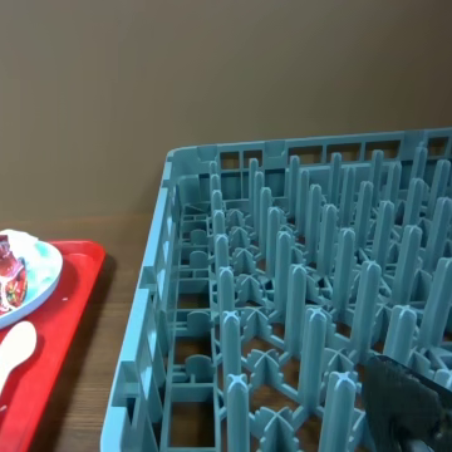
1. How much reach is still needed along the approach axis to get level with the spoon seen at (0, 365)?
It's 0.195 meters.
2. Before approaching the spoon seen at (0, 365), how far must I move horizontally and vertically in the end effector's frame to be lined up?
Move 0.147 meters to the left and 0.185 meters down.
